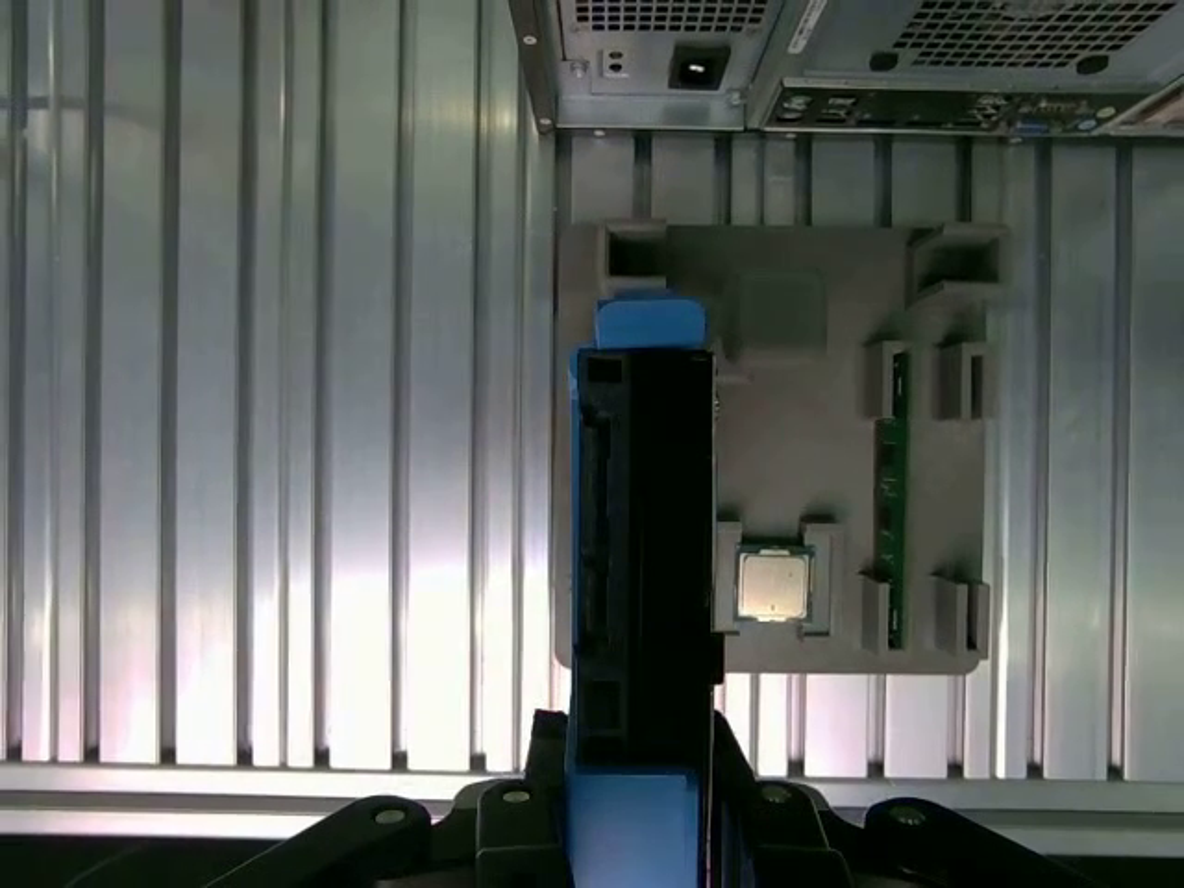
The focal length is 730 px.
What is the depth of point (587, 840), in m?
0.113
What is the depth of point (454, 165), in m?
0.363
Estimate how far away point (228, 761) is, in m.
0.372
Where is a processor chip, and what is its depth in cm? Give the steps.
Position in the image: (774, 585)
Edge pixels: (772, 620), (775, 548)
Span in pixels = sqrt((775 - 772)**2 + (620 - 548)**2) = 72 px
Physical span ~ 3.4 cm
Depth = focal length * physical span / span in pixels = 730 * 3.4 / 72 = 34.5 cm
